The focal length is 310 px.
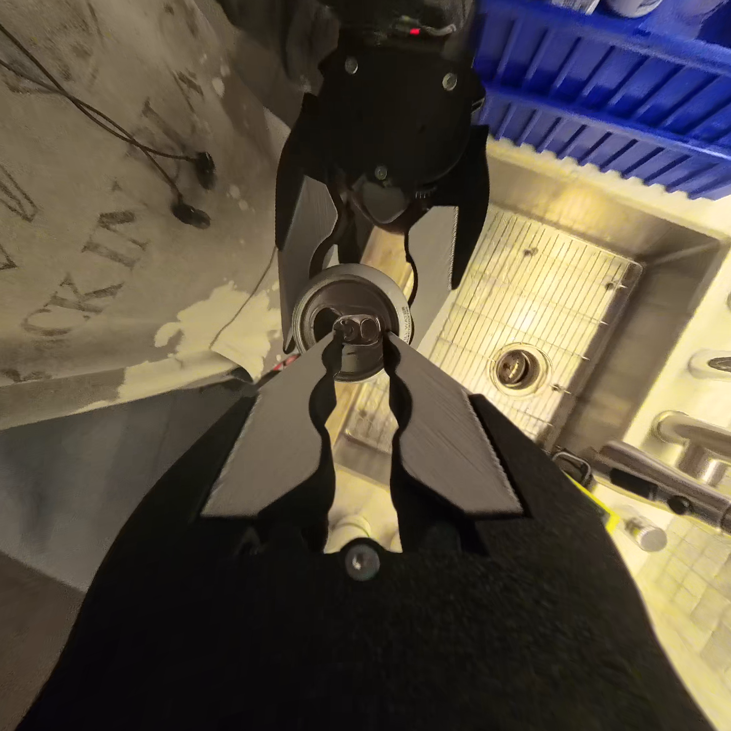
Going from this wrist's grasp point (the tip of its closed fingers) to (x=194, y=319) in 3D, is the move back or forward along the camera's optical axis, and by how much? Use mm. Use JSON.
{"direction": "forward", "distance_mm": 129}

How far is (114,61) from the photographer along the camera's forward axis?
0.16 metres

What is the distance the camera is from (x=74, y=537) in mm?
1658

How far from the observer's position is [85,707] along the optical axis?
0.125 feet

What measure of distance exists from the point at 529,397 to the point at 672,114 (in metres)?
0.47

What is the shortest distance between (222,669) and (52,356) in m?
0.26

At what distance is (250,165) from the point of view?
24.8cm

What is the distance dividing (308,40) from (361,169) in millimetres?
144

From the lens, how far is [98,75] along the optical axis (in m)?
0.16

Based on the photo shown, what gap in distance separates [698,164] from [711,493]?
412 millimetres

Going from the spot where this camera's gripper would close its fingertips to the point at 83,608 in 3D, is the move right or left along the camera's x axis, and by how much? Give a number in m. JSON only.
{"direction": "left", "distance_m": 0.045}

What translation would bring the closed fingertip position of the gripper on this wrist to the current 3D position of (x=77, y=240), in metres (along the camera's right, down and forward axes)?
(-0.168, -0.059, 0.026)

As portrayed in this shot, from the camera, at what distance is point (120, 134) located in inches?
6.80

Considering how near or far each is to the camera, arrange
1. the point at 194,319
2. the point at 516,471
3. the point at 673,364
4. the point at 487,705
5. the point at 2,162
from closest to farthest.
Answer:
1. the point at 487,705
2. the point at 516,471
3. the point at 2,162
4. the point at 194,319
5. the point at 673,364

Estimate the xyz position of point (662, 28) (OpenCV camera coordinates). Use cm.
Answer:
(33.5, -38.0, 34.6)

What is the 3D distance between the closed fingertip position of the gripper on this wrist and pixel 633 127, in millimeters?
442

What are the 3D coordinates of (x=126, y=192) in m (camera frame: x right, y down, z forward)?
(-0.145, -0.105, 0.186)

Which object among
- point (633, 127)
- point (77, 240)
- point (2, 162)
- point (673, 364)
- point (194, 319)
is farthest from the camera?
point (673, 364)

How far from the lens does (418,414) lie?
89 millimetres

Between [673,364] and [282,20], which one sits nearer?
[282,20]

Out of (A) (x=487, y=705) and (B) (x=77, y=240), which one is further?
(B) (x=77, y=240)

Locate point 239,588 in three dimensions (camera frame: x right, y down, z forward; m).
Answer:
(-0.020, 0.035, 0.048)

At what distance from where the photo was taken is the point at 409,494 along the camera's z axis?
2.81 inches

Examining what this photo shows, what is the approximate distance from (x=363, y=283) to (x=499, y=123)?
447 mm

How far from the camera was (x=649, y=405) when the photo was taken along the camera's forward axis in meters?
0.47

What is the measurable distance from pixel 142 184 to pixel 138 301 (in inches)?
3.22

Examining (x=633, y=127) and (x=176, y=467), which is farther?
(x=633, y=127)
